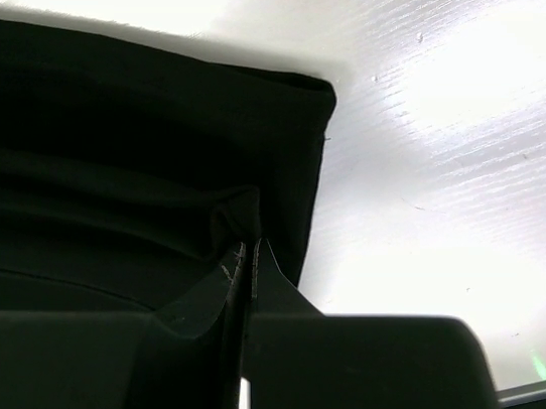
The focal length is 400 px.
The camera's distance to pixel [427, 29] comes out to 15.3 cm.
The camera's distance to pixel [38, 223] comes out to 18.3 cm.
The camera's distance to pixel [390, 302] comes out to 24.0 cm.
The camera's distance to pixel [302, 257] comes out to 20.8 cm.
